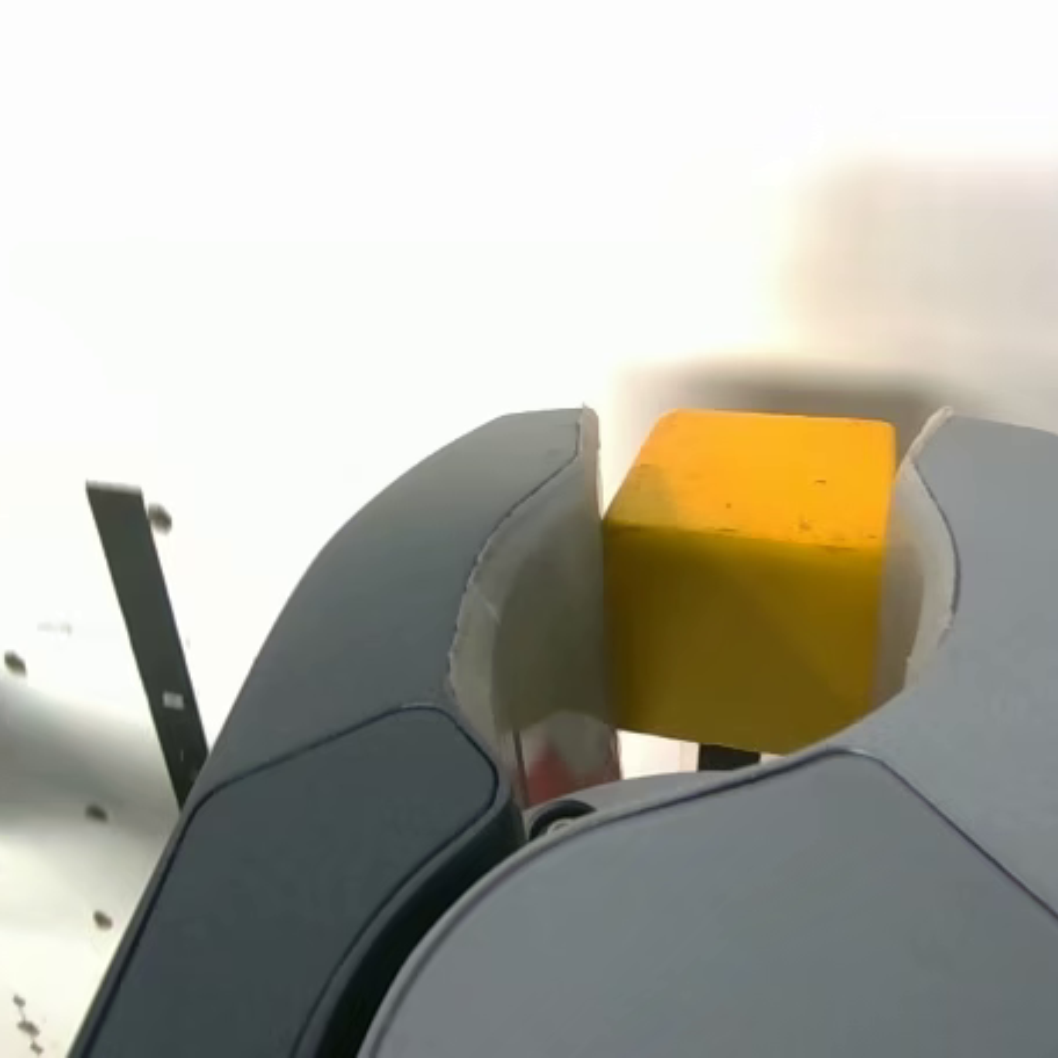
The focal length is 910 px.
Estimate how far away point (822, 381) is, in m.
0.210
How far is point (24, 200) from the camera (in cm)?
23.6
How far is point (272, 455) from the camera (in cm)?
25.4
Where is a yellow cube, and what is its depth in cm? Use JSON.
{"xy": [750, 571], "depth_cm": 12.1}
